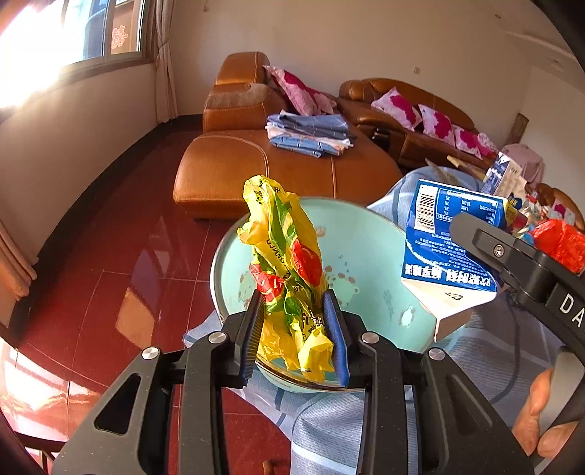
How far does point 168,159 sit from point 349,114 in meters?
1.566

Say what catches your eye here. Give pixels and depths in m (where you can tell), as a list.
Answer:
- blue checked cloth [486, 351]
- pale teal basin [369, 249]: 0.287 m
- crumpled yellow plastic wrapper [289, 263]: 0.116 m

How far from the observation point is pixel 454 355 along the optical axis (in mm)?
143

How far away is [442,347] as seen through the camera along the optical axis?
16.2 centimetres

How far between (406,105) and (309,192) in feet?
6.116

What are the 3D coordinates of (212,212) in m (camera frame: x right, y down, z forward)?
(-0.303, -0.105, 0.818)

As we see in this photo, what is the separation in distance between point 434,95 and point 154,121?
3.211 metres

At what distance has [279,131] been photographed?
869mm

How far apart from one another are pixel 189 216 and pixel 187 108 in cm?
202.0

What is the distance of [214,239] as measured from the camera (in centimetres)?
100.6

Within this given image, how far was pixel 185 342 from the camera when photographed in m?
0.343

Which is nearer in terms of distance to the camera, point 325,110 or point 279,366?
point 279,366

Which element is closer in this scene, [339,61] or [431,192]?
[431,192]

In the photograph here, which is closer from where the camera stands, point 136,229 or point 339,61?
point 136,229

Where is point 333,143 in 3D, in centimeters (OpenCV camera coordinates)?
(17.0, -40.3, 87.1)

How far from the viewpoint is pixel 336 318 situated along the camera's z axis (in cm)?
8.6

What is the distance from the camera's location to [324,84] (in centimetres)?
208.0

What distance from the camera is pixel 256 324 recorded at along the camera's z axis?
88 millimetres
